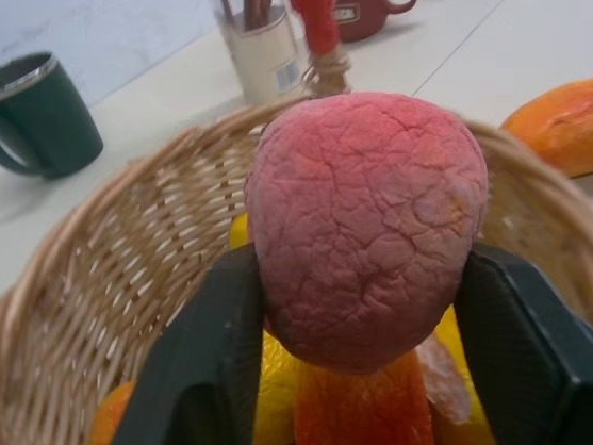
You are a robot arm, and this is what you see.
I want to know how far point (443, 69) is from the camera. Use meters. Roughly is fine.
0.42m
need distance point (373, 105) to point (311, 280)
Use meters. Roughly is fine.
0.04m
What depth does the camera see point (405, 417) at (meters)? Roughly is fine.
0.12m
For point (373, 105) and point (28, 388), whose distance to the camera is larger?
point (28, 388)
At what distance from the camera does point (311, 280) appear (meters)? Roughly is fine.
0.08m
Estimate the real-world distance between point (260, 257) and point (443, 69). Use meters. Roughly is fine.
0.41m
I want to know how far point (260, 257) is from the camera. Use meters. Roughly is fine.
0.08m
